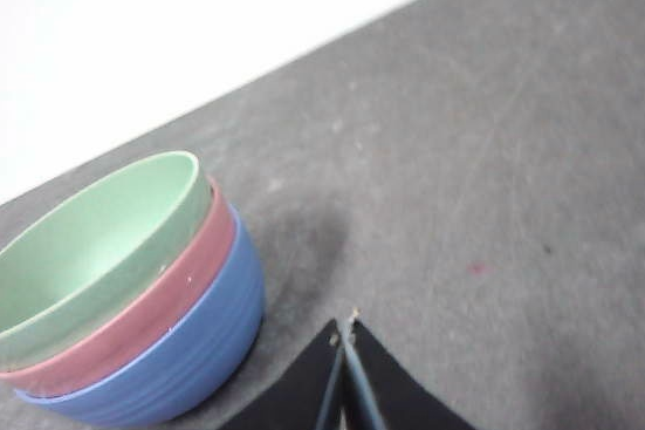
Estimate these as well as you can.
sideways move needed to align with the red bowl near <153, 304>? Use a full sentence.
I need to move sideways to line up with the red bowl near <153, 304>, and the move is 8.4cm to the left.

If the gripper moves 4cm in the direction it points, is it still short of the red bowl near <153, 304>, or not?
Yes.

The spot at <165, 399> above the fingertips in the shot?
No.

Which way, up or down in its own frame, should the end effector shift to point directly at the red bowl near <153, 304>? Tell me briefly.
It's down.

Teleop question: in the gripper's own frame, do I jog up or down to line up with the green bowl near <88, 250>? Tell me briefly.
It's down.

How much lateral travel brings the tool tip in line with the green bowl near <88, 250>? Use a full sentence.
The side offset from the fingertips to the green bowl near <88, 250> works out to 16.6cm to the left.

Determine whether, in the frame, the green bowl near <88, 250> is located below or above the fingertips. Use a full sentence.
In the frame, the green bowl near <88, 250> is above the fingertips.

